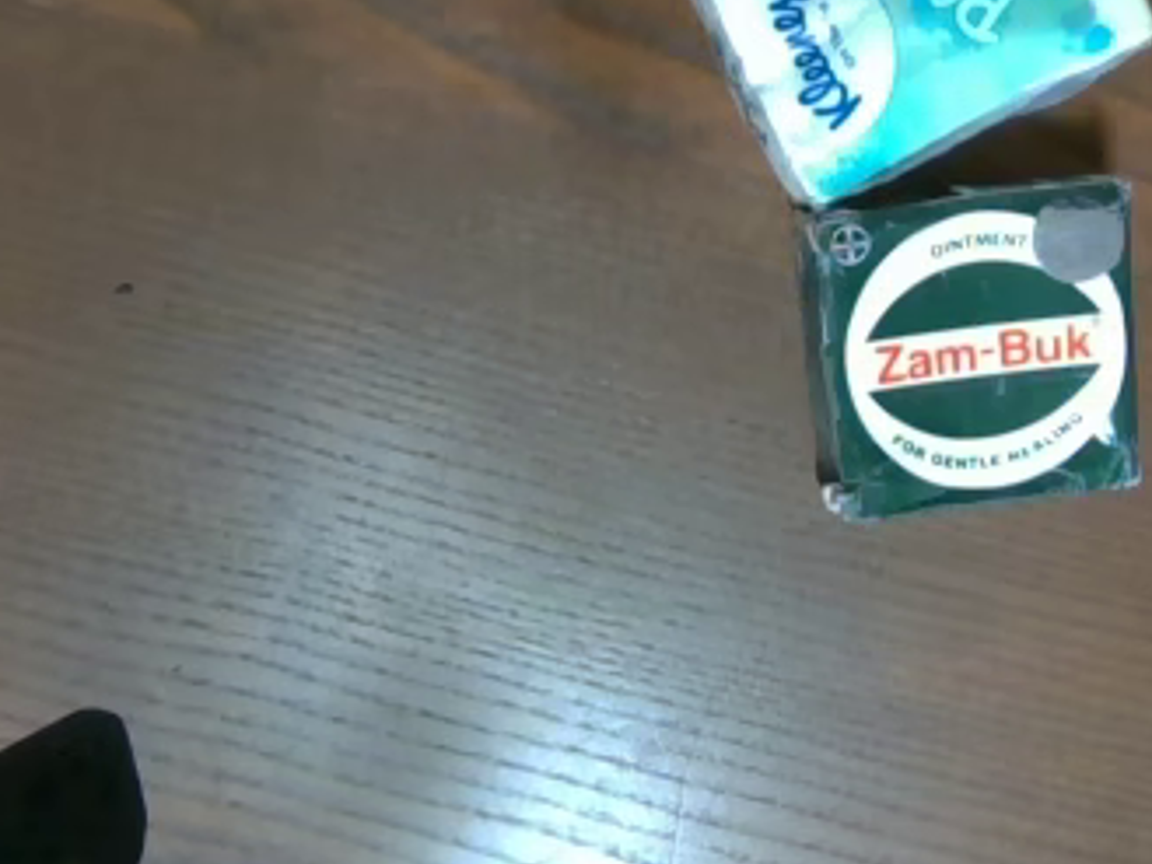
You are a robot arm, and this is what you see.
Input: will need to grip the green Zam-Buk box, how wide is it
In millimeters, please. Just the number.
Output: 63
Input: I'd like the distance from the camera to the green Zam-Buk box. In millimeters, please. Just the number.
Output: 222
